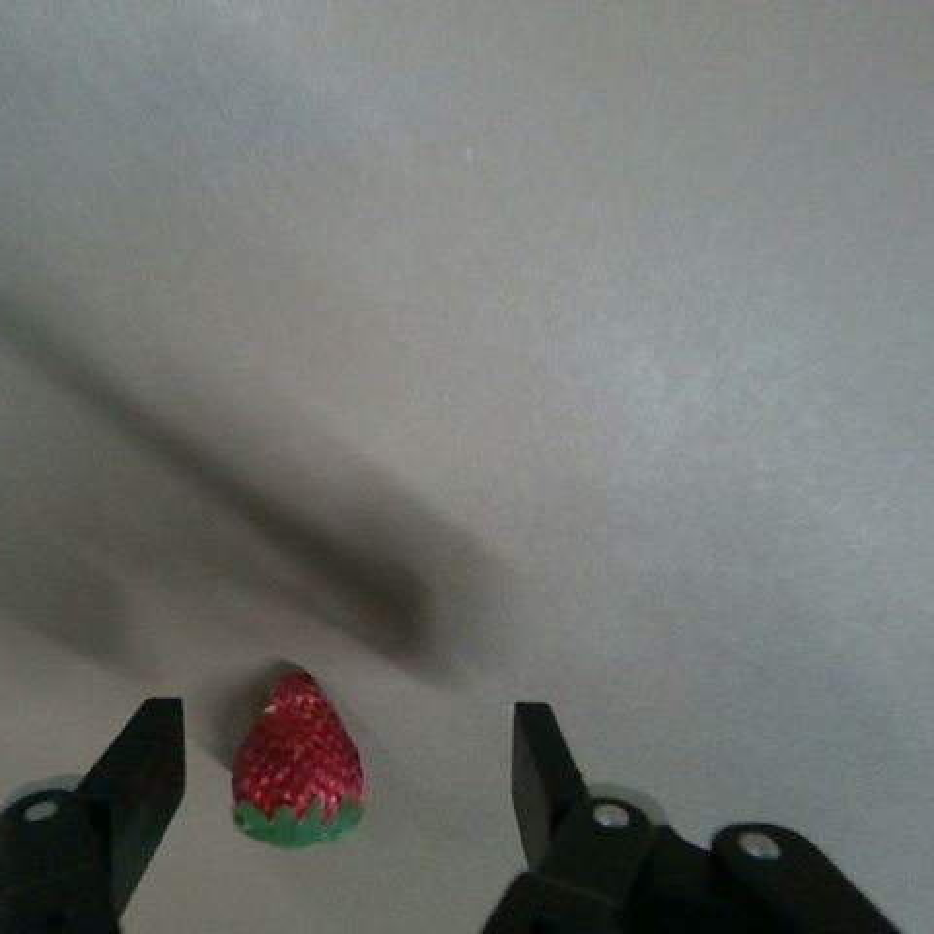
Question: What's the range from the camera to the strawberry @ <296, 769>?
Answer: 16.4cm

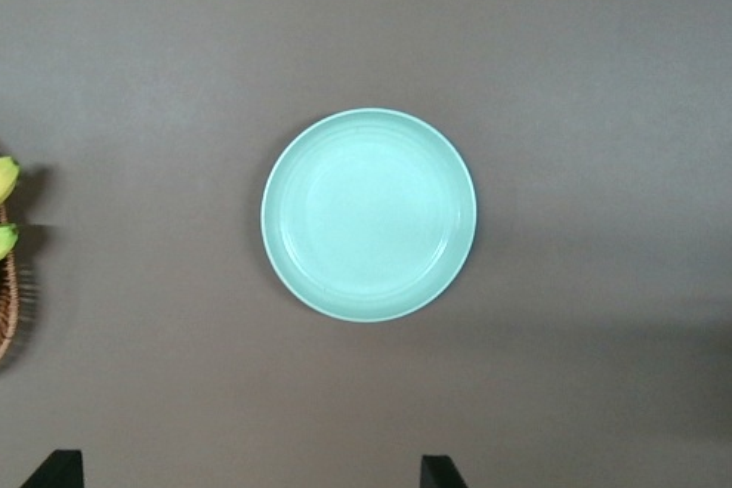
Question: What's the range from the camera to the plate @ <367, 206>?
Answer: 54.9cm

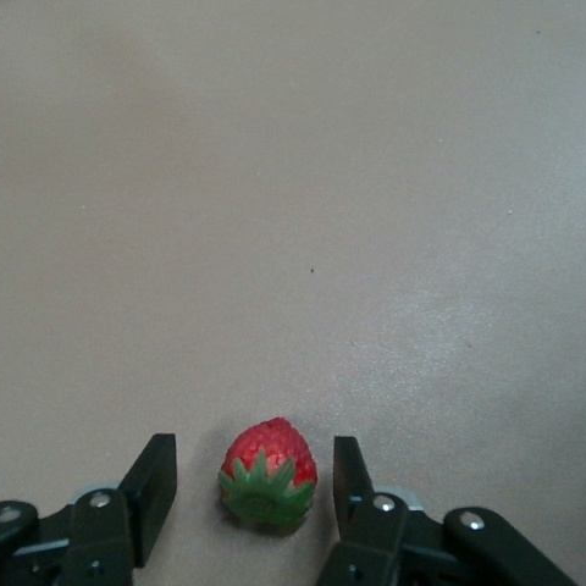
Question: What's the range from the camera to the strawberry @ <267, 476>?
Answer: 13.9cm

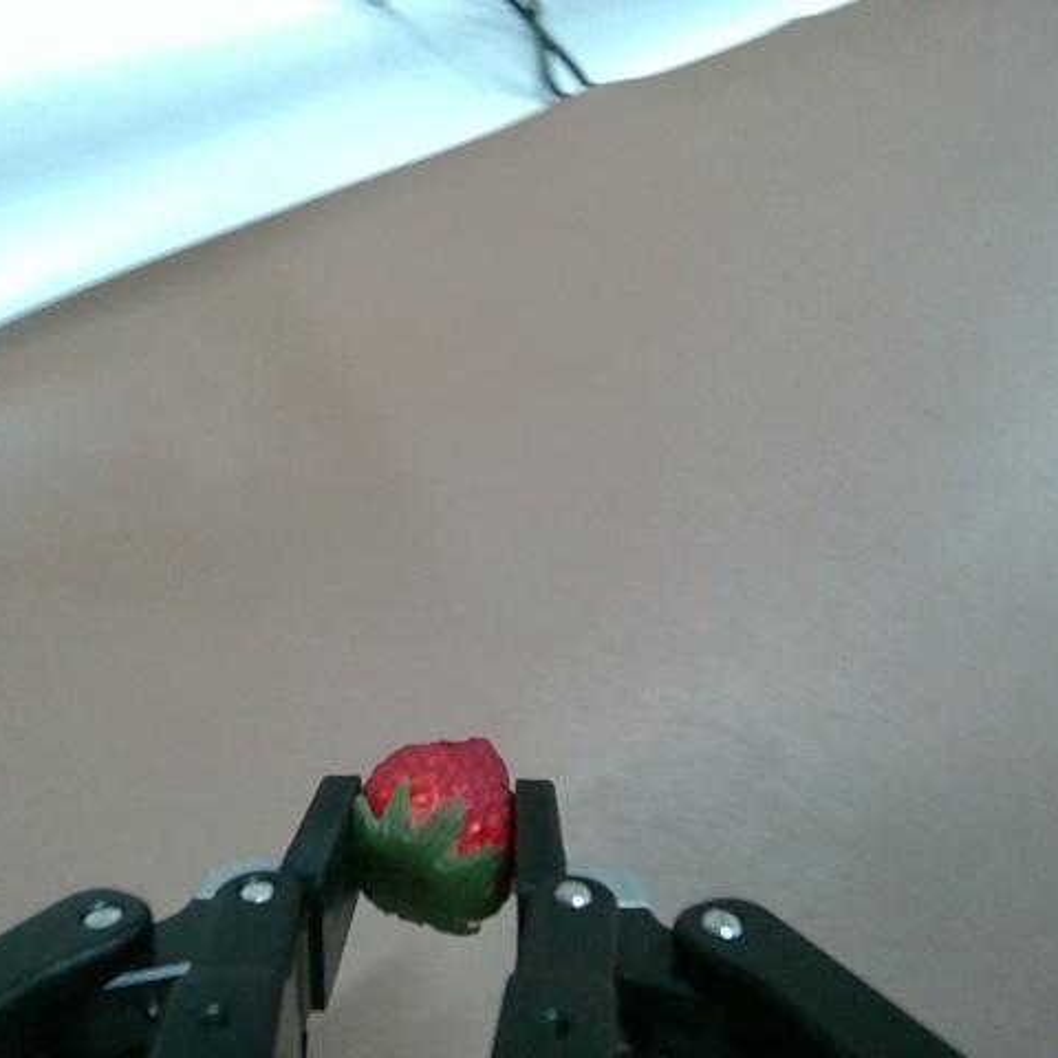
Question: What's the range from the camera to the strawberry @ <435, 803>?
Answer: 14.0cm

